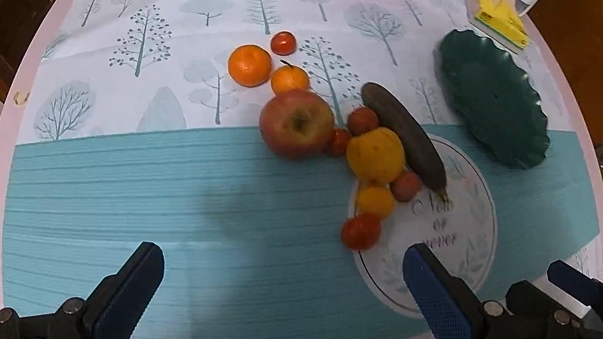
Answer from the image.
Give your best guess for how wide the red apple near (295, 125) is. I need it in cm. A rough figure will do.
~6 centimetres
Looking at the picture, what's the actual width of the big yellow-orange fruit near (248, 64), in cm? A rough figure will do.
~5 centimetres
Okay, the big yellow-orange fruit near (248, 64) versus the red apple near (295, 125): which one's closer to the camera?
The red apple
